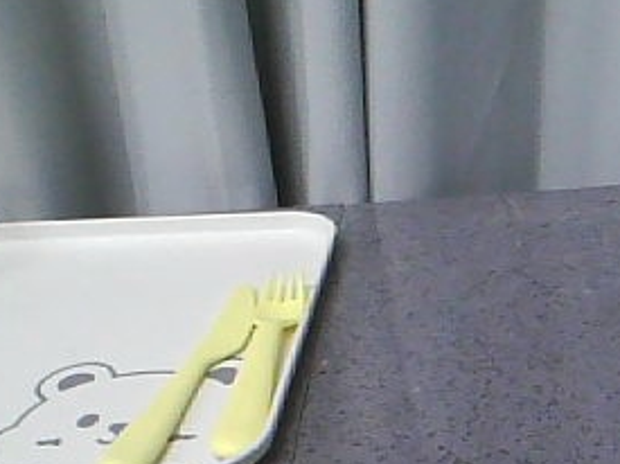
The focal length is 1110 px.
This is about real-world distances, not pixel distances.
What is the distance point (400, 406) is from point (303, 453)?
5.2cm

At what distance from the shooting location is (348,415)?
1.584ft

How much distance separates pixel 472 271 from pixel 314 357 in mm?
116

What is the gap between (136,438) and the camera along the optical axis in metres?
0.472

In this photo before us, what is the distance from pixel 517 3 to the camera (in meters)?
0.680

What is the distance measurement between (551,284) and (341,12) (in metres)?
0.214

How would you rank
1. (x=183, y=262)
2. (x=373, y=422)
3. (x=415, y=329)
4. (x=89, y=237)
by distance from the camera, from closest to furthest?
(x=373, y=422) → (x=415, y=329) → (x=183, y=262) → (x=89, y=237)

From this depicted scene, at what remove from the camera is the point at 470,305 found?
1.857ft

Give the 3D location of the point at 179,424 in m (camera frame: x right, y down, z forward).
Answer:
(-0.056, 0.083, 0.484)

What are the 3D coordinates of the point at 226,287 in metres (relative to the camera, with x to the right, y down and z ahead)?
(-0.045, 0.030, 0.610)

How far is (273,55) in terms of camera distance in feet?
2.313

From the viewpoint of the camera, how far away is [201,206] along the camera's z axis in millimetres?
735

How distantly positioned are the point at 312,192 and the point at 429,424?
28.4 centimetres

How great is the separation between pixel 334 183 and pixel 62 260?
17.4 centimetres

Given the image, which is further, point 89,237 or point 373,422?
point 89,237

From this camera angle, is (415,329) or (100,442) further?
(415,329)

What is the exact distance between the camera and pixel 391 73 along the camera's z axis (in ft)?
2.241

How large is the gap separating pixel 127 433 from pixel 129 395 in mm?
42

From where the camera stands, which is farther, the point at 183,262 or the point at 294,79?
the point at 294,79

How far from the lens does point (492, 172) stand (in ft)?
2.377

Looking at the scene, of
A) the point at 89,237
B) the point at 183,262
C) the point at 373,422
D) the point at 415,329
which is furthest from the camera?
the point at 89,237

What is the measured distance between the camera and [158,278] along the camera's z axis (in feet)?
2.076

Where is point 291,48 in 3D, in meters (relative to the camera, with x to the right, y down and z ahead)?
(-0.011, -0.113, 0.695)
